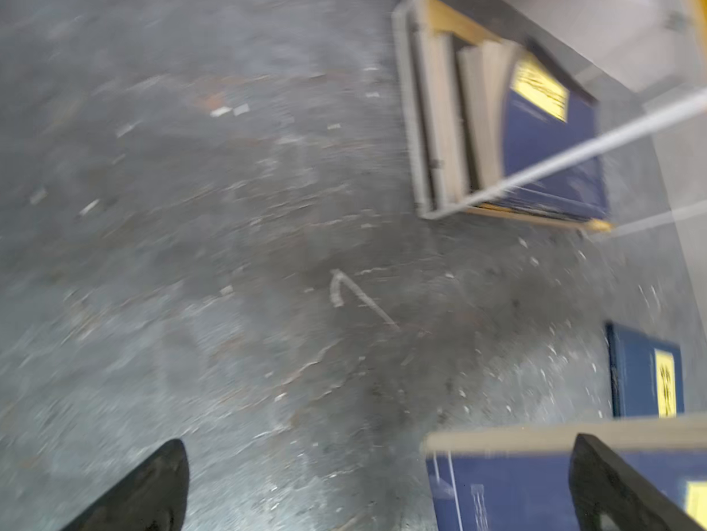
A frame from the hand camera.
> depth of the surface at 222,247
Around 9.5 inches
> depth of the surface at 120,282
Around 8.3 inches
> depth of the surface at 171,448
Around 3.7 inches
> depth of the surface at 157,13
Around 9.8 inches
